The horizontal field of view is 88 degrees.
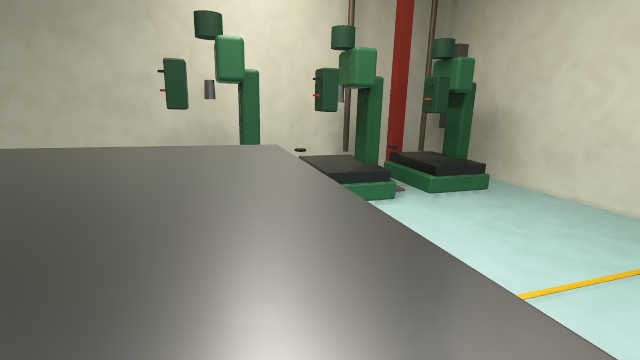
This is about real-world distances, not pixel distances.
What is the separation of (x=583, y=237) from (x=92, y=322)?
3.645 meters

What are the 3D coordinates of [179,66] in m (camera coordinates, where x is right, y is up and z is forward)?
(-1.262, 1.019, 2.985)

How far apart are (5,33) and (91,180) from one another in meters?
4.615

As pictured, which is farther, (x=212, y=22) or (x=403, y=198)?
(x=403, y=198)

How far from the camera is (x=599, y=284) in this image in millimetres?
2153

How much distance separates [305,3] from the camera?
16.437 ft

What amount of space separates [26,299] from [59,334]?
11.0 centimetres

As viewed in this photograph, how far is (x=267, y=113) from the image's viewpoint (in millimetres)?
5198

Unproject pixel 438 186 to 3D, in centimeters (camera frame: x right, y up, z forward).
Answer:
(150.3, -8.2, 421.7)

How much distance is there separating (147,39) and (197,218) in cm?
469.9

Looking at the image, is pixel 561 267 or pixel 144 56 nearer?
pixel 561 267

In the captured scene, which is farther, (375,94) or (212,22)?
(375,94)

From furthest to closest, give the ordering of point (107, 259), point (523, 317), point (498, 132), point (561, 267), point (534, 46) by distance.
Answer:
point (498, 132), point (534, 46), point (561, 267), point (107, 259), point (523, 317)

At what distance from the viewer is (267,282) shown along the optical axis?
481mm

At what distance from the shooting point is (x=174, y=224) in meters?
0.692

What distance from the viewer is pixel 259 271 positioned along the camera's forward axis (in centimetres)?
51.1

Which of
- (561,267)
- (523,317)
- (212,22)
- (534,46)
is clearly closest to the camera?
(523,317)

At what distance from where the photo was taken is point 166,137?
4.815 meters

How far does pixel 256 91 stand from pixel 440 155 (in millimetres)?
2954

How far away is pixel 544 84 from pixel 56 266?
5.255m

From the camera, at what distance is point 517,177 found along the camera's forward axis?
188.24 inches

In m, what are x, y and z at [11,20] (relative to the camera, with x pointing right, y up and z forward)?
(-3.698, 1.912, 3.984)

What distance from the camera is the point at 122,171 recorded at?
1167mm
